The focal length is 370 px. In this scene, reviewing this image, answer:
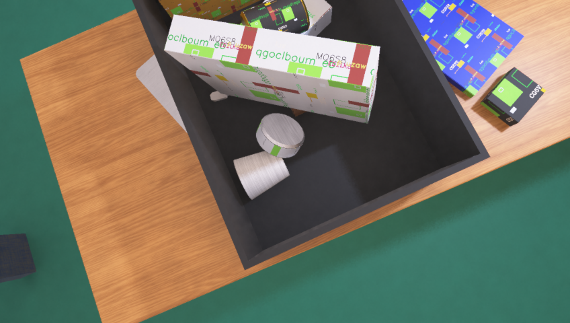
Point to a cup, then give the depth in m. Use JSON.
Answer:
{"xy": [260, 172], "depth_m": 0.654}

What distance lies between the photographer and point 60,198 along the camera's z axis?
5.342 feet

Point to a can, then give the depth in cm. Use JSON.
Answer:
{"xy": [278, 16], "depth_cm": 63.6}

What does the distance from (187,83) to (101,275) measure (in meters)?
0.417

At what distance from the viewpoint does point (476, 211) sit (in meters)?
1.495

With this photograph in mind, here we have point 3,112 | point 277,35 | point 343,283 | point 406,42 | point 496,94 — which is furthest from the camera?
point 3,112

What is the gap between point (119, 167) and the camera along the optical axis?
757 mm

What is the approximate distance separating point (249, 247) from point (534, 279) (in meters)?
1.381

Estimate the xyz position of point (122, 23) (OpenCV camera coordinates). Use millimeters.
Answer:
(-357, -303, 806)

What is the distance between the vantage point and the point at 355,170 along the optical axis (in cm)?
71.8

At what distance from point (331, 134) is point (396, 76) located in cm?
16.9

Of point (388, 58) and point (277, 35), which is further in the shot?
point (388, 58)

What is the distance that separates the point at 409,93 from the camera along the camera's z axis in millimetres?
696

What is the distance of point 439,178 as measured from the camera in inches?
21.32

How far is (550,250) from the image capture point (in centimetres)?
145.3

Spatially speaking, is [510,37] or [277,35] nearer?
[277,35]

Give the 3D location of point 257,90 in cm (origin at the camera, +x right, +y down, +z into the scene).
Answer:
(-4.9, -12.4, 63.9)

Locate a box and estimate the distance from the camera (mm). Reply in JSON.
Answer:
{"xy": [513, 97], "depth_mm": 692}

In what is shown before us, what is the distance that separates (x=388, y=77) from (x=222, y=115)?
347mm

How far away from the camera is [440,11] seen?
74.1 centimetres
